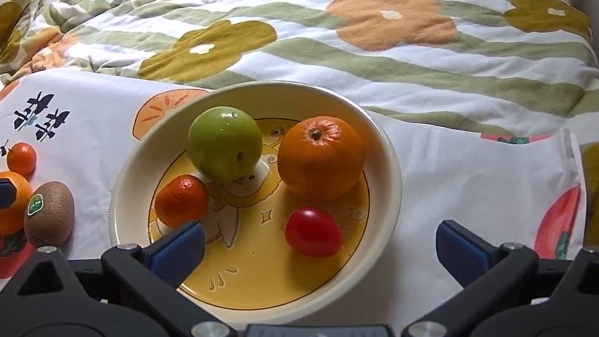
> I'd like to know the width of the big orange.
approx. 6 centimeters
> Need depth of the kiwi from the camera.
approx. 23 centimeters
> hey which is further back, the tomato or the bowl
the bowl
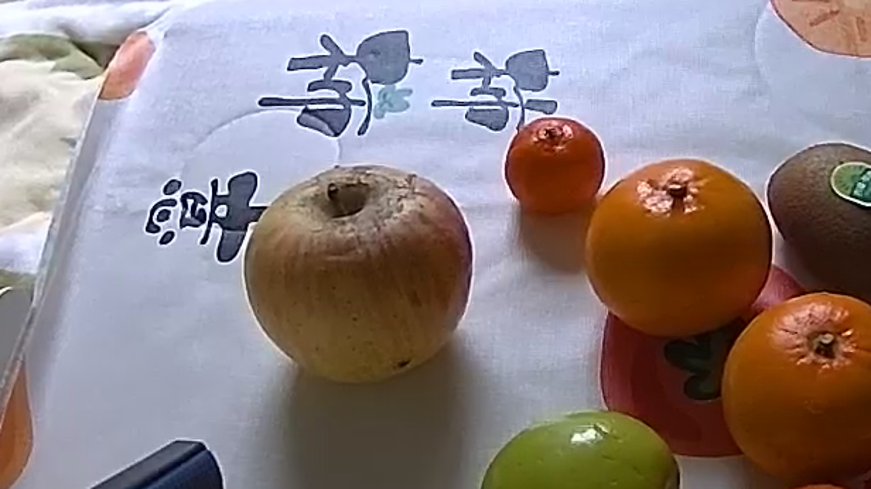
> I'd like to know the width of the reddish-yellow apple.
approx. 7 centimeters
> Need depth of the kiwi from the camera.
approx. 34 centimeters
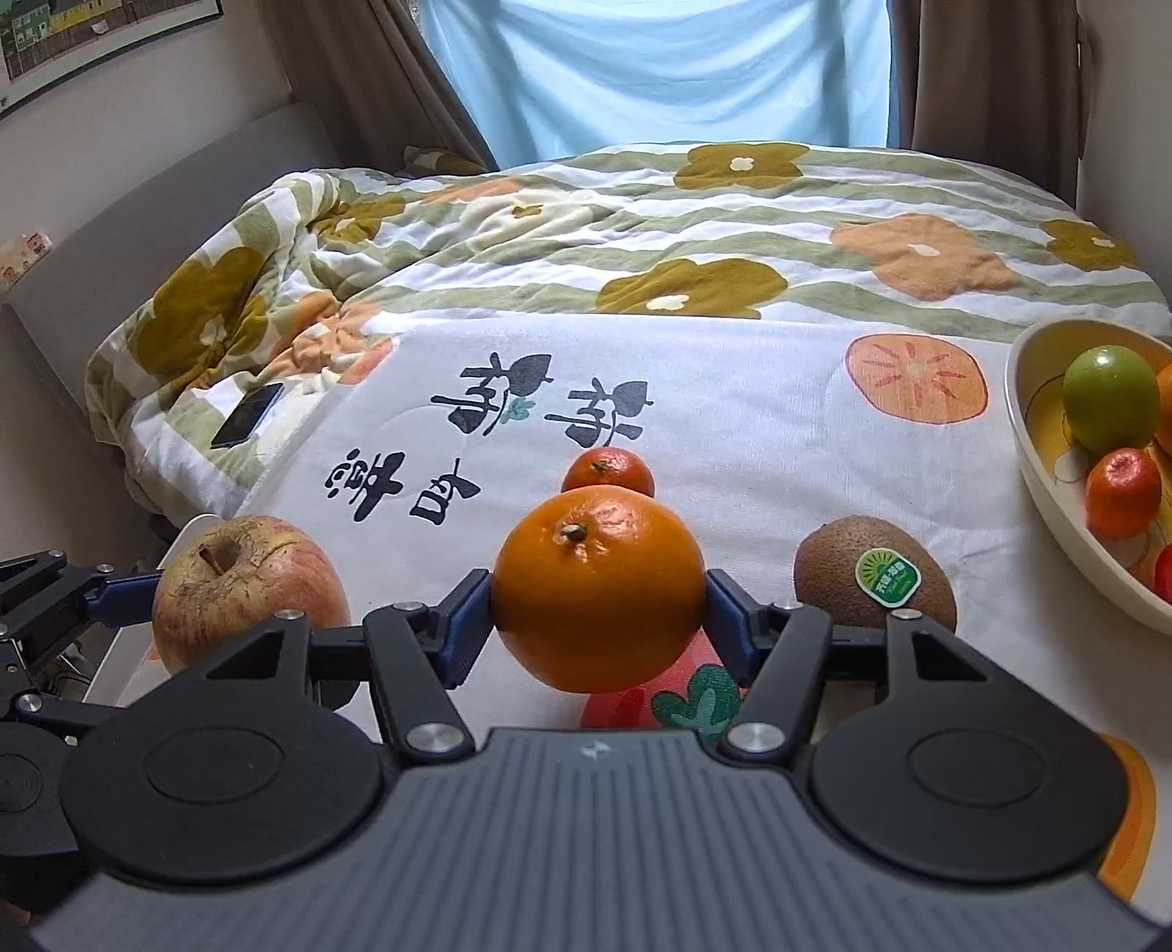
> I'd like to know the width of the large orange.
approx. 5 centimeters
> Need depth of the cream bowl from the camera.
approx. 16 centimeters
